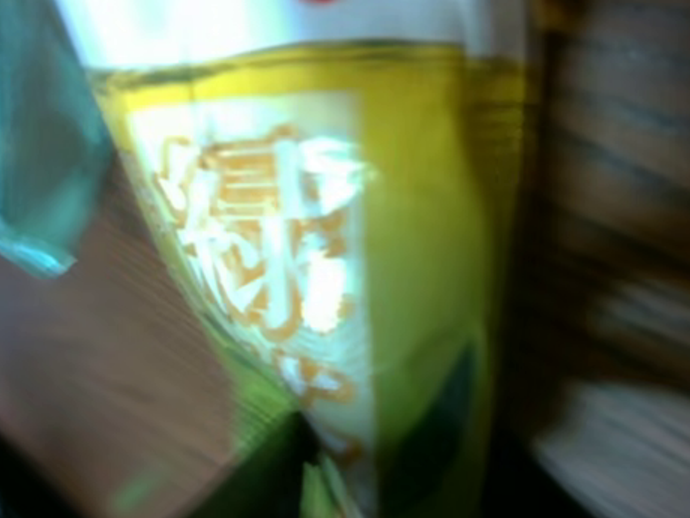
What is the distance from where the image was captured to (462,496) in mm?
75

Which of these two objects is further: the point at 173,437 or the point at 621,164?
the point at 173,437

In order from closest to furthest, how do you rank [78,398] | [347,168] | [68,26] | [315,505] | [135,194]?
[347,168] < [315,505] < [68,26] < [135,194] < [78,398]

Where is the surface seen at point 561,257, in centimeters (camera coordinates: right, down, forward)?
(4.0, 0.0, 8.7)

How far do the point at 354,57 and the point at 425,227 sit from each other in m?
0.024

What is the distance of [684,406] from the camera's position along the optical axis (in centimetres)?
8.3

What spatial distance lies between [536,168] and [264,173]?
0.154ft

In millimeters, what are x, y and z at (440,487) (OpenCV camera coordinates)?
(15, 35, 74)

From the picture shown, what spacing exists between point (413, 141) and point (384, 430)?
42mm

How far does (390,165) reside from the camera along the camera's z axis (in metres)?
0.065

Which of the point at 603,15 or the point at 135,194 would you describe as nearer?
the point at 603,15

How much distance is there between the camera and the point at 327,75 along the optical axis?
0.065 meters

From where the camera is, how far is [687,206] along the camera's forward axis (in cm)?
7.1

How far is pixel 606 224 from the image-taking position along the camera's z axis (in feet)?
0.262

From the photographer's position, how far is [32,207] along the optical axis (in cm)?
14.1

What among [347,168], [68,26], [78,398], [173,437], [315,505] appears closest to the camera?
[347,168]

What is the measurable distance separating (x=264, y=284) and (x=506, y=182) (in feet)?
0.149

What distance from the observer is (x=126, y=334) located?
8.03 inches

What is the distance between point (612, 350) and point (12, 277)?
0.268m

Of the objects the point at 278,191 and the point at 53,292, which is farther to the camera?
the point at 53,292

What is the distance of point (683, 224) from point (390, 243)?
0.048 meters

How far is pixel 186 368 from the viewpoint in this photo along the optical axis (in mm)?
186

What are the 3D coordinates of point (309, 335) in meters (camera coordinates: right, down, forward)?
(-0.005, 0.011, 0.073)
